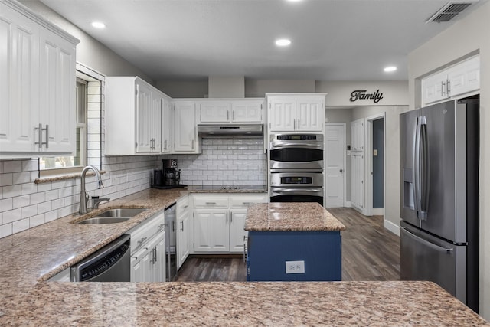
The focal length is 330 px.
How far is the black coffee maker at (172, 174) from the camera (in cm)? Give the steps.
Edges: (170, 159), (170, 186)
Actual size ≈ 39.3 cm
Size in pixels = 186 - 159 = 27 px
Depth = focal length · actual size / size in pixels = 330 · 39.3 / 27 = 480.3 cm
